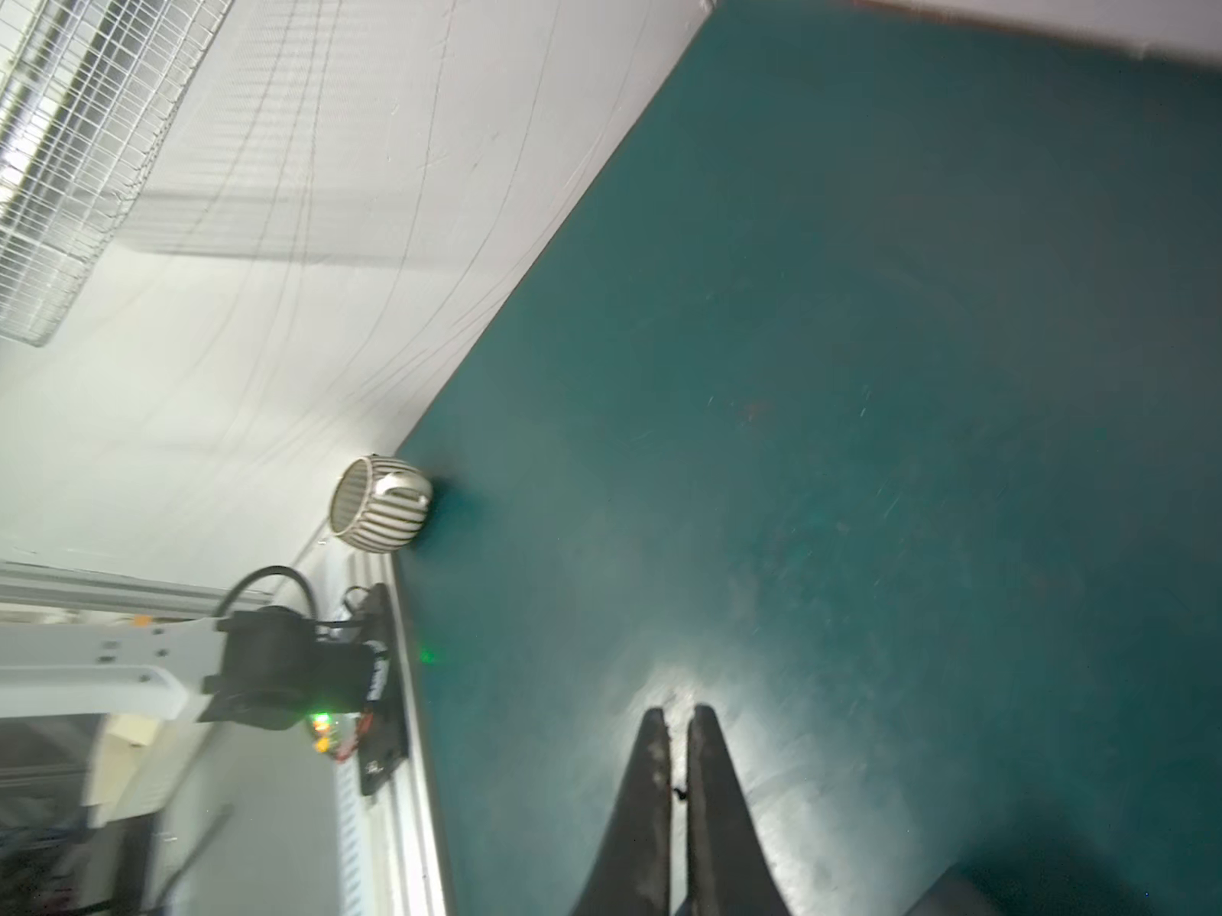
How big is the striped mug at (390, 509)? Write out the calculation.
Real size ~ 11.4 cm
Opposite edges: (337, 486), (422, 523)
Apparent size = sqrt((422 - 337)**2 + (523 - 486)**2) = 93 px
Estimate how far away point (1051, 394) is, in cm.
28.4
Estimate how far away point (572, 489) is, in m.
0.480
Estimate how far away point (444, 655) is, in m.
0.505
